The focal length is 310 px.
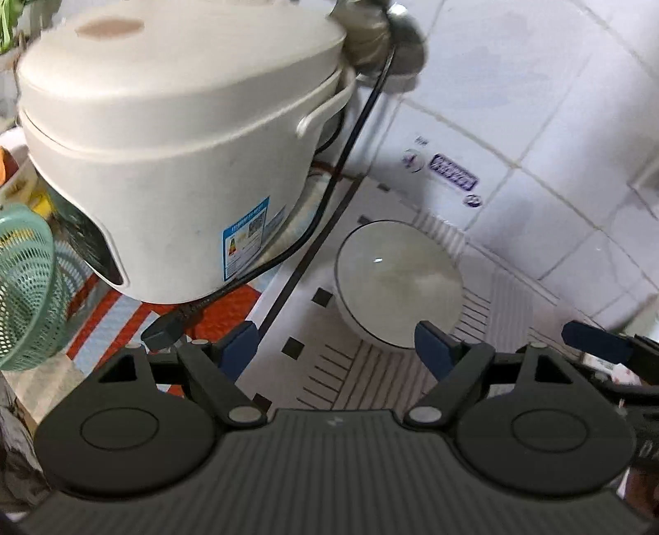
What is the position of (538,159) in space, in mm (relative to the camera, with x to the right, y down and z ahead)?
(231, -106, 276)

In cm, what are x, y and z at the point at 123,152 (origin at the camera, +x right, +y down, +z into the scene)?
(-9.1, -4.4, 10.5)

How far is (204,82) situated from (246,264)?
0.555 feet

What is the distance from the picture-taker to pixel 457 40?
0.228 metres

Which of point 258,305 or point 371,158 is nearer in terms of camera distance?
point 258,305

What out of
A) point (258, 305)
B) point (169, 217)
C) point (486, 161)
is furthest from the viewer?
point (486, 161)

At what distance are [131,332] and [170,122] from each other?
200 mm

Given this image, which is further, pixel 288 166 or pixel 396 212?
pixel 396 212

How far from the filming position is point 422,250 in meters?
0.280

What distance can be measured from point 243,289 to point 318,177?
0.179m

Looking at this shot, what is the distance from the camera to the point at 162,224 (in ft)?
0.480

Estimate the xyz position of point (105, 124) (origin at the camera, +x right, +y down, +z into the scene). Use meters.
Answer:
(-0.095, -0.054, 0.093)

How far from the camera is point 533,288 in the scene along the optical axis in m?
0.362

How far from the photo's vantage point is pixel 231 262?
0.722 ft

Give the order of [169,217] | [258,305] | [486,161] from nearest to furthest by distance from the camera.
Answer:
[169,217]
[258,305]
[486,161]

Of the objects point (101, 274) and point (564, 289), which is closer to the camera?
point (101, 274)

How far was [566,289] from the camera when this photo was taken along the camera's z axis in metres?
0.372

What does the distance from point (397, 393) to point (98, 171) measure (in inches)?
10.68

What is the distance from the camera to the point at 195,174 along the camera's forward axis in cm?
13.3

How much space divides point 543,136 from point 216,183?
0.319 metres

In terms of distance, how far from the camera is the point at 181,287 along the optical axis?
0.202m

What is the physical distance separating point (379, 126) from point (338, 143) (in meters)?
0.060

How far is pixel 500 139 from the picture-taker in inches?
11.14
